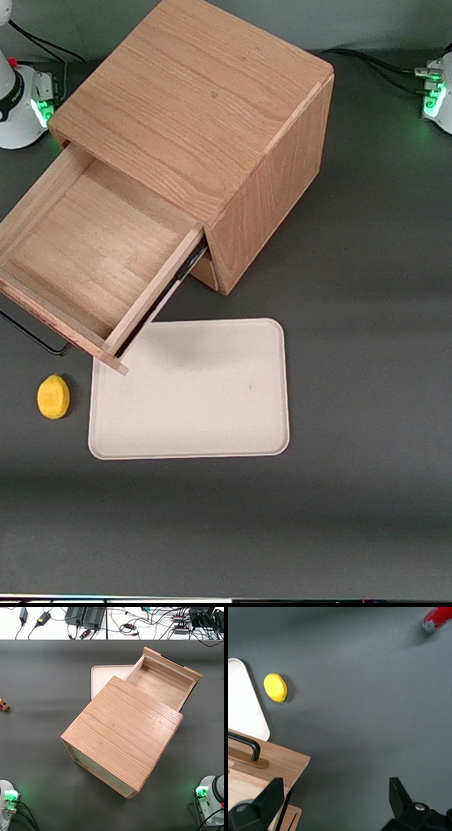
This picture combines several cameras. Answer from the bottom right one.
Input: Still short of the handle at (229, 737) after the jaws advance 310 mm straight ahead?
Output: No.
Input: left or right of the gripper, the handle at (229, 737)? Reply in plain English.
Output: The answer is left.
